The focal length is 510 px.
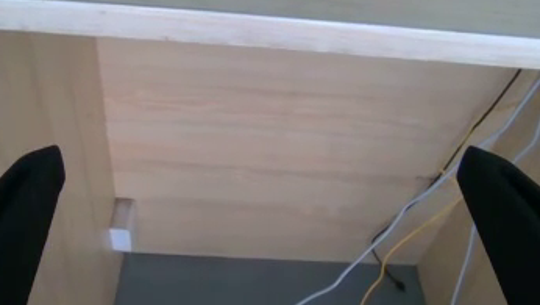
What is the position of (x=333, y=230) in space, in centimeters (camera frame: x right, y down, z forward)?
(14.2, 17.8, 118.9)

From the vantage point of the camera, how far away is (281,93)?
2.991ft

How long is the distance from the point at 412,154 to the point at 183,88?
1.507 feet

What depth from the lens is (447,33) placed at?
0.251 metres

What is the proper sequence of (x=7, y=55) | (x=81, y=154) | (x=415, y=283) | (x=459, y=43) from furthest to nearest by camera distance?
(x=415, y=283)
(x=81, y=154)
(x=7, y=55)
(x=459, y=43)

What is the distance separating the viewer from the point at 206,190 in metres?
1.073

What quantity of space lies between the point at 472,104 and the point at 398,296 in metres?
0.509

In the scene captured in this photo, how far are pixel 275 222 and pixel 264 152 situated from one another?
0.217 meters

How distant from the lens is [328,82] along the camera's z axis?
90.2 cm

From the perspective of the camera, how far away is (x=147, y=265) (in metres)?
1.196

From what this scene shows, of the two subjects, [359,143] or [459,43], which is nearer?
[459,43]

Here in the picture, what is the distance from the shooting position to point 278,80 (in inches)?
35.14

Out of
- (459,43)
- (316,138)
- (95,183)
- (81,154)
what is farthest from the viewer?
(316,138)

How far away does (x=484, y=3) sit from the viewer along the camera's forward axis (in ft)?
0.933

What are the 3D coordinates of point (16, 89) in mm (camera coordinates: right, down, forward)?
(-242, -60, 482)

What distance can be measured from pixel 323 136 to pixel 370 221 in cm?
28.6

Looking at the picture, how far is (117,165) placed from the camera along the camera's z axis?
39.57 inches

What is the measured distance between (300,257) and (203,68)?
579mm

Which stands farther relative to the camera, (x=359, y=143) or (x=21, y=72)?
(x=359, y=143)

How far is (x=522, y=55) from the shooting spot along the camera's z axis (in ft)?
0.855

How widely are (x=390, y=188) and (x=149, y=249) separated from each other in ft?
1.857

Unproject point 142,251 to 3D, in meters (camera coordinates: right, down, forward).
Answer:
(-0.303, 0.234, 1.210)

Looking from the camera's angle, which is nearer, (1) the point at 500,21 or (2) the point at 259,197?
(1) the point at 500,21
